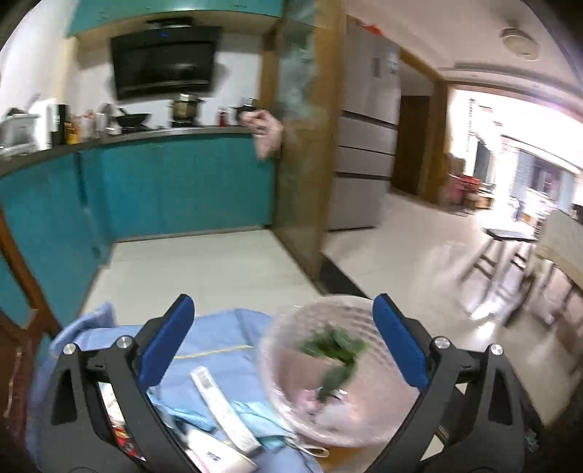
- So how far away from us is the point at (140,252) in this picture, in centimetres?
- 133 cm
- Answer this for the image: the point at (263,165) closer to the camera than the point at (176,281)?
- no
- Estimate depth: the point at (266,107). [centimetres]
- 169 cm
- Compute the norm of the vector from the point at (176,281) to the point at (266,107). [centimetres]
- 152 cm
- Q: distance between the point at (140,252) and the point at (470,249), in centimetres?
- 298 cm
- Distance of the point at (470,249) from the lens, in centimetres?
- 173 cm
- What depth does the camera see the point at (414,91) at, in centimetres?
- 292 cm
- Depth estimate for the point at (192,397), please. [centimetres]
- 24 cm
